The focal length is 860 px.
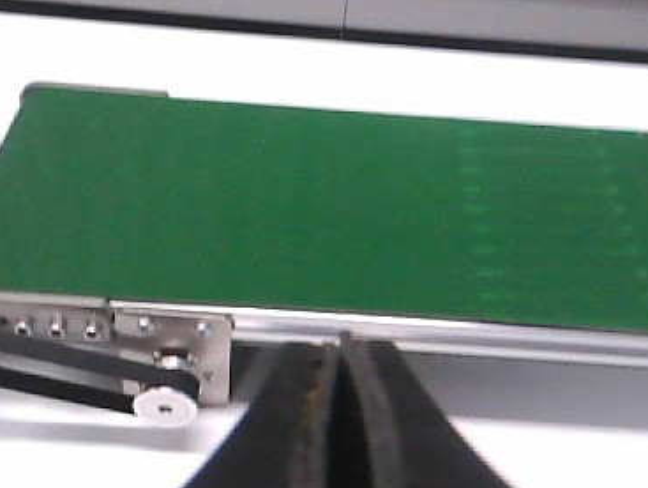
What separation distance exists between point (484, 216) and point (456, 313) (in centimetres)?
6.6

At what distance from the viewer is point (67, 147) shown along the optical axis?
1.435 ft

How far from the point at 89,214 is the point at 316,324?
12.1cm

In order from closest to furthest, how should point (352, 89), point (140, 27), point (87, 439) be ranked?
point (87, 439) → point (352, 89) → point (140, 27)

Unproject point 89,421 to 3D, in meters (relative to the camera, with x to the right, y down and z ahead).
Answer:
(-0.108, 0.081, 0.407)

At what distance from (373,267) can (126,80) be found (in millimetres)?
284

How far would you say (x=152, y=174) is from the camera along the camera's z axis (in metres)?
0.428

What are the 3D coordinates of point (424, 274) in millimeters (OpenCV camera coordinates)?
(46, 14, 392)

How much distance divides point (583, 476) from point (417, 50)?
35.2cm

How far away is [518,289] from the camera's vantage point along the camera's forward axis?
39.0 cm

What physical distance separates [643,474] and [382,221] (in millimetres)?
168

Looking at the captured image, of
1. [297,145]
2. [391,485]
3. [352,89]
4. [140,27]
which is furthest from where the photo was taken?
[140,27]

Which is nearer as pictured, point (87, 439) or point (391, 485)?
point (391, 485)

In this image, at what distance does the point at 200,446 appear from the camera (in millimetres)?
402

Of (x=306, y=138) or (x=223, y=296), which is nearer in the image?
(x=223, y=296)

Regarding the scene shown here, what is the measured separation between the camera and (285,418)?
97 mm

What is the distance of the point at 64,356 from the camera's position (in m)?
0.363

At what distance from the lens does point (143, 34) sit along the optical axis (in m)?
0.637

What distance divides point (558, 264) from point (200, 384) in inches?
6.77

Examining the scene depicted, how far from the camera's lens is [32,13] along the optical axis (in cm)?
65.0

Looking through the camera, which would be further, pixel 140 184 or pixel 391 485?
pixel 140 184

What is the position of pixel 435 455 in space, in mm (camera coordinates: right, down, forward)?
(11, 21, 88)

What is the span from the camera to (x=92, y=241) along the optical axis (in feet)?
1.292
